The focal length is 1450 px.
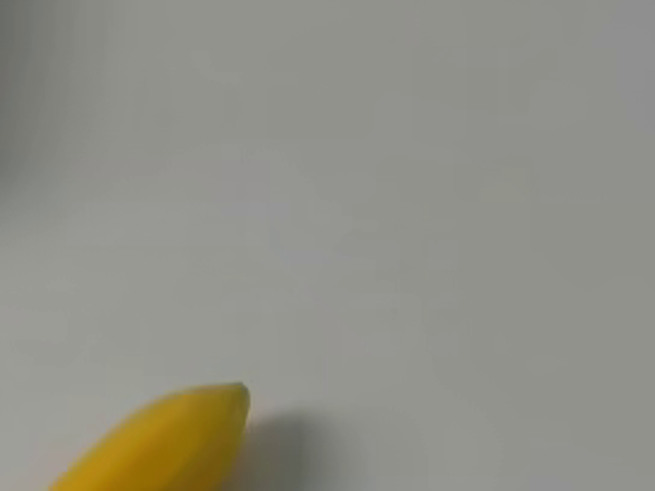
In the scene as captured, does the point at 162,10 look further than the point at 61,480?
Yes

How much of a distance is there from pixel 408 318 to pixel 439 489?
0.070 m

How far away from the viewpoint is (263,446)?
0.450m

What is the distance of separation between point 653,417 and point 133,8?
28.2 centimetres

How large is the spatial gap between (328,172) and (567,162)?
0.089 m

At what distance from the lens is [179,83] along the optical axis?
57.4cm

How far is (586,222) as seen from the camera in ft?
1.698

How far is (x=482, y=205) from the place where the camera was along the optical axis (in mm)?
524

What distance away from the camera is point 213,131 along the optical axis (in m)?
0.553

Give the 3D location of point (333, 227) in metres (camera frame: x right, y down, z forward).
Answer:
(0.002, -0.006, 0.517)

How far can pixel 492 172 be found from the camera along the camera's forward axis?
537mm

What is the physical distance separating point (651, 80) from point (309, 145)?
0.139 meters

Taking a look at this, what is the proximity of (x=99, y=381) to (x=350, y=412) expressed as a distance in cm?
8.2

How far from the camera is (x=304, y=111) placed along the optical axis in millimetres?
562

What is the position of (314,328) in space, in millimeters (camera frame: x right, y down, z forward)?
(-4, 28, 484)

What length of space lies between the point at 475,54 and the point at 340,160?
0.269 feet

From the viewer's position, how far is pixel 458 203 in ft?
1.723

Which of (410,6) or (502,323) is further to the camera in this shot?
(410,6)

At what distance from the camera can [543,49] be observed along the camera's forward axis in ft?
1.923

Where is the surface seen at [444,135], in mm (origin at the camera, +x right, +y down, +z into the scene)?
(44, -41, 551)
